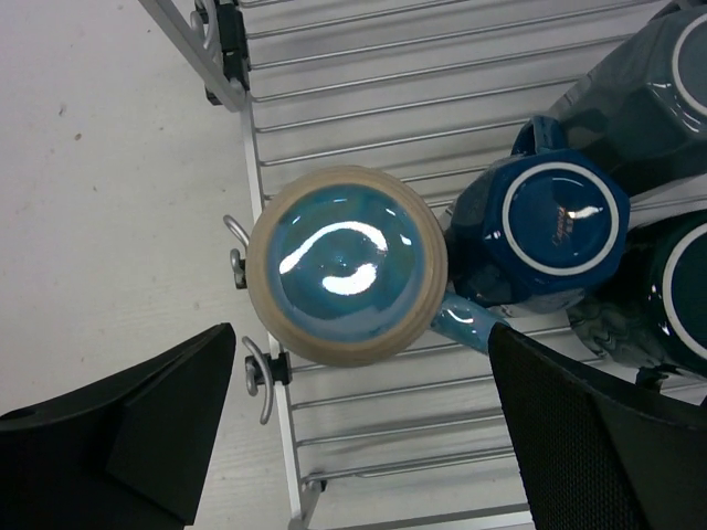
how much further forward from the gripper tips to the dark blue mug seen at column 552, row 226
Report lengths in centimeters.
Roughly 4.5 cm.
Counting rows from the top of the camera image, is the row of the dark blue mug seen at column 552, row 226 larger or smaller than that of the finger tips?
The row number is smaller for the dark blue mug seen at column 552, row 226.
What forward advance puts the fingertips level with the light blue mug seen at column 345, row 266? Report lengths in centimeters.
That'd be 2.9 cm.
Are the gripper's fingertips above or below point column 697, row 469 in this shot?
In the shot, the gripper's fingertips are above point column 697, row 469.
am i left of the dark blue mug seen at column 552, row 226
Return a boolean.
True
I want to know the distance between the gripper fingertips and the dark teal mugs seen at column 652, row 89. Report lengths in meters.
Something like 0.159 m.
